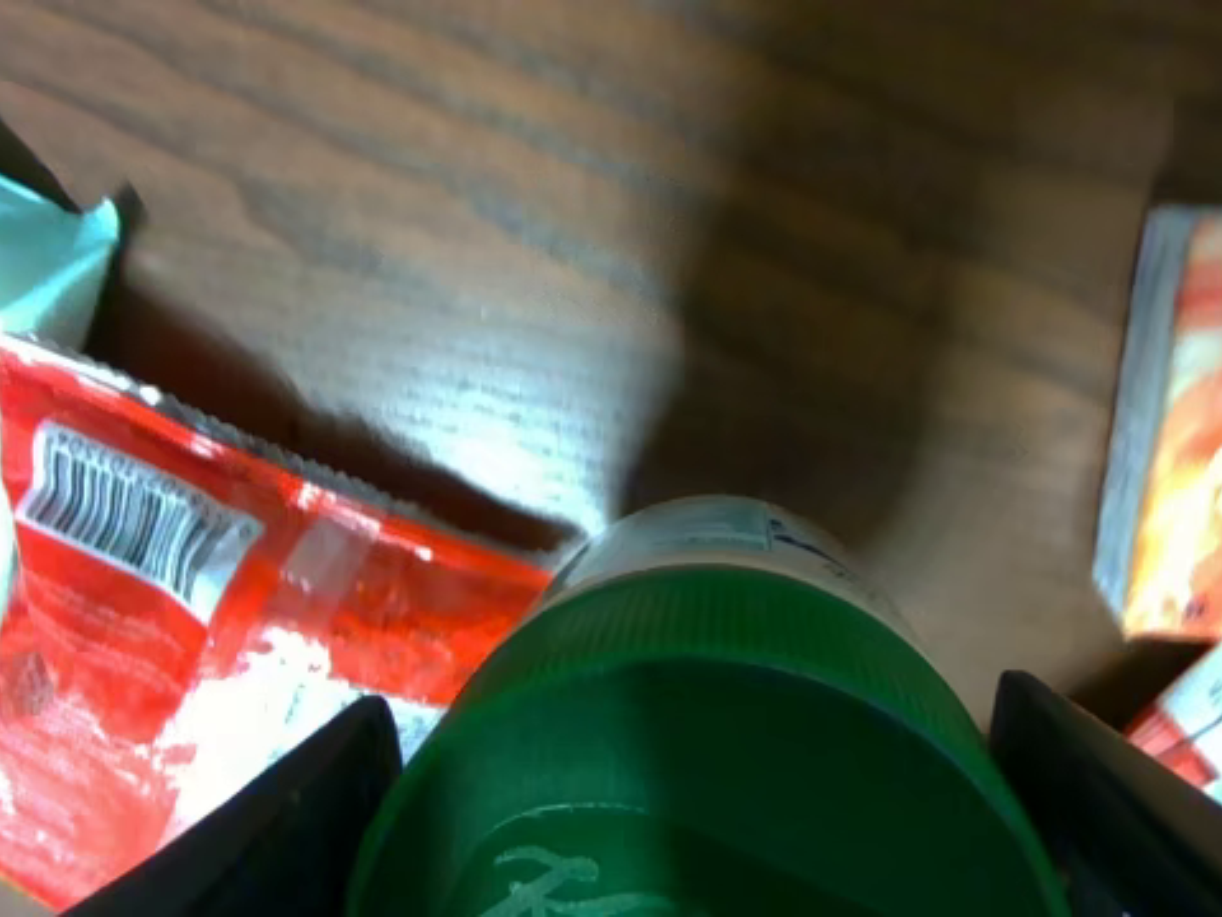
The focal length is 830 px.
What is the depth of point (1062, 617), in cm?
17.9
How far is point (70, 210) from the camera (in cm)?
16.0
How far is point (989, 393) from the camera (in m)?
0.163
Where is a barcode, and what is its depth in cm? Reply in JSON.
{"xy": [105, 500], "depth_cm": 15.3}
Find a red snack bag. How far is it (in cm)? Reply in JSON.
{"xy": [235, 597], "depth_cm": 15.2}
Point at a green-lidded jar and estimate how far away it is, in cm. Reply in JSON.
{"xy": [703, 750], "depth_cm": 7.1}
